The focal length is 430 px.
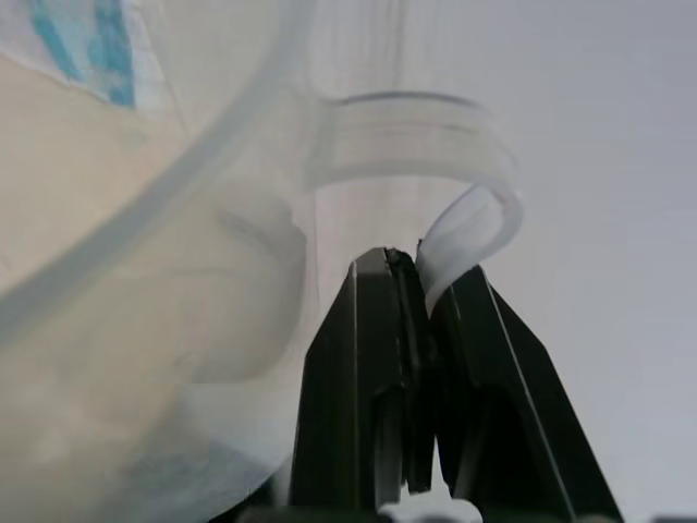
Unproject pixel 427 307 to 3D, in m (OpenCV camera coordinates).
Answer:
(0.013, 0.008, 0.070)

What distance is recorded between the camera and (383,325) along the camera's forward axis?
0.216 ft

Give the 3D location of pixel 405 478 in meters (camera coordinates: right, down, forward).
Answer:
(0.010, 0.037, 0.070)

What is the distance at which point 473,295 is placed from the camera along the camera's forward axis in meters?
0.069

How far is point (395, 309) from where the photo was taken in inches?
2.69

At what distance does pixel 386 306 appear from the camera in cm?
6.8

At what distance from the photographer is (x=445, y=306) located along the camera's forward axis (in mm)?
68

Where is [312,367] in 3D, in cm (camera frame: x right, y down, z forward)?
(-0.5, 1.6, 6.3)

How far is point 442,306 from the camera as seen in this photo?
68 mm

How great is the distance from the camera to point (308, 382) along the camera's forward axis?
0.063 m

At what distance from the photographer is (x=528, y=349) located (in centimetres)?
6.5

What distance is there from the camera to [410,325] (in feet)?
0.220
